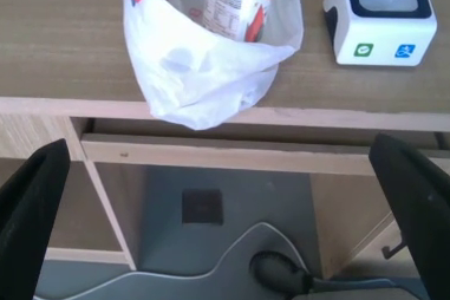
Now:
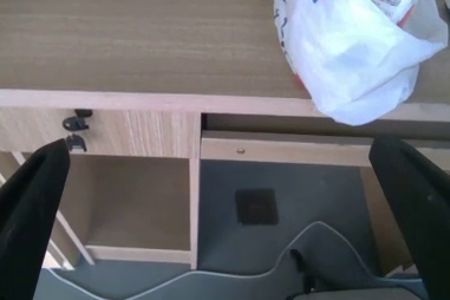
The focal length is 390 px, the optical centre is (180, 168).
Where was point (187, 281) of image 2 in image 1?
[128, 282]
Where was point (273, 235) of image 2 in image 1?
[217, 236]
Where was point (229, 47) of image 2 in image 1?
[96, 50]
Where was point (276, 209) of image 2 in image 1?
[222, 210]
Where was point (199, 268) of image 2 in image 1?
[139, 269]
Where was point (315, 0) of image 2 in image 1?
[134, 4]
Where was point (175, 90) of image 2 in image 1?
[30, 94]
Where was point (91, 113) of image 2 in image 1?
out of view
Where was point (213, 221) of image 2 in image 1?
[156, 222]
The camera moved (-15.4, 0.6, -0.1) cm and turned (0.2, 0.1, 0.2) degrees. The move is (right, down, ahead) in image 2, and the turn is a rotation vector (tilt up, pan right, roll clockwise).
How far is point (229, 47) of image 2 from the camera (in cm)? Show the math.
Same point in image 1: (96, 50)
Lens distortion: small
Without the rotation = (96, 50) rotated by (-0.2, -0.1, -0.2) degrees = (95, 52)
Parallax in x = 95 − 229 = -134 px
Pixels from centre = 95 − 180 = -85 px
Depth = (focal length × move right − pixels from centre × move ahead) / parallax = (390 × (-15.4) − (-85) × (-0.1)) / (-134) = (-6006 − 8.5) / (-134) = -6014.5 / (-134) = 44.9 cm
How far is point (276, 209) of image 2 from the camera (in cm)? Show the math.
Same point in image 1: (222, 210)
Lens distortion: small
Without the rotation = (222, 210) rotated by (-0.2, -0.1, -0.2) degrees = (221, 211)
Parallax in x = 221 − 276 = -55 px
Pixels from centre = 221 − 180 = 41 px
Depth = (focal length × move right − pixels from centre × move ahead) / parallax = (390 × (-15.4) − 41 × (-0.1)) / (-55) = (-6006 − (-4.1)) / (-55) = -6001.9 / (-55) = 109.1 cm
